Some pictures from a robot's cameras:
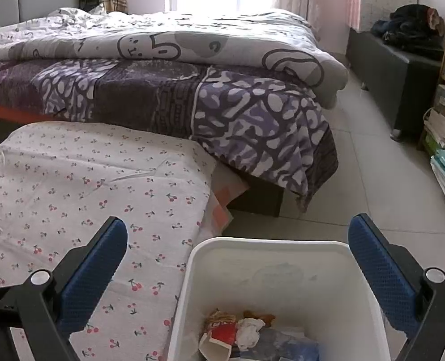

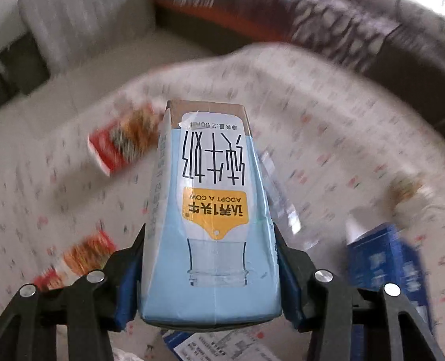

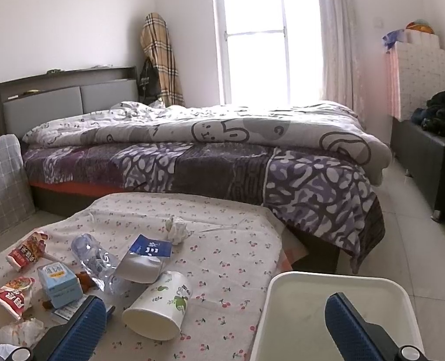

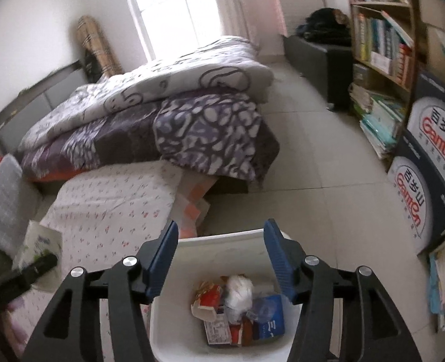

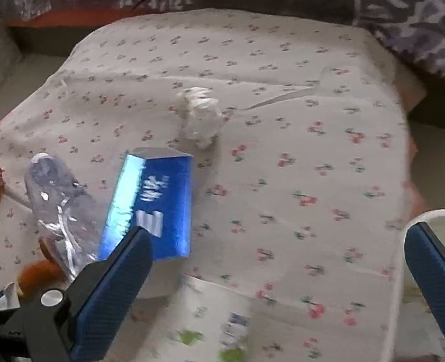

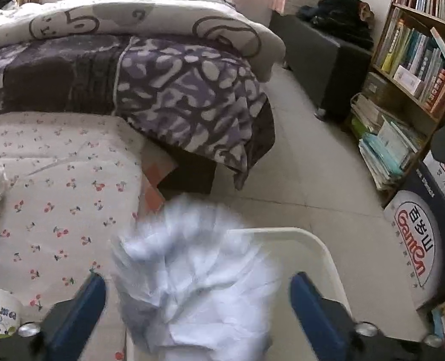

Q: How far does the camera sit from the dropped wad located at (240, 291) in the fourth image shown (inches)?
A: 14.8 in
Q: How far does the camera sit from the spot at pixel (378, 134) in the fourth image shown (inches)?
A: 22.0 in
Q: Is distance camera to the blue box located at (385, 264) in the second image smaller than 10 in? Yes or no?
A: yes
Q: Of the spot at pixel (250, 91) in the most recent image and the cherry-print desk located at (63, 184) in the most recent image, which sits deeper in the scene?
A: the spot at pixel (250, 91) in the most recent image
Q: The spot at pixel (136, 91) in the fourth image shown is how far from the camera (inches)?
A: 22.5 in
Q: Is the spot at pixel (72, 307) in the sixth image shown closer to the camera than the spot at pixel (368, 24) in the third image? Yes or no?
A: yes
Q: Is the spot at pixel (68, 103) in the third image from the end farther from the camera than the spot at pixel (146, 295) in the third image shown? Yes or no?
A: yes
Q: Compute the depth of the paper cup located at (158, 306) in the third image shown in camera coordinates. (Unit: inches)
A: 10.7 in
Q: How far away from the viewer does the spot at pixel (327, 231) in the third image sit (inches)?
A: 22.8 in
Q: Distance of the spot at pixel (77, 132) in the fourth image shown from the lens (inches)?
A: 26.5 in
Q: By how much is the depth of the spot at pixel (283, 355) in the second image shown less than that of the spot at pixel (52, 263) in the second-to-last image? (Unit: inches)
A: 4.9 in
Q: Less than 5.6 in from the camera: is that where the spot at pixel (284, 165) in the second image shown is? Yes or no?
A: no
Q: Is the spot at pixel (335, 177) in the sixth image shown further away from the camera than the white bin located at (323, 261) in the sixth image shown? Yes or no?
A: yes
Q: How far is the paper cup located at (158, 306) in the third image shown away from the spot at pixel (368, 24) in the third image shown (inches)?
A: 107.3 in
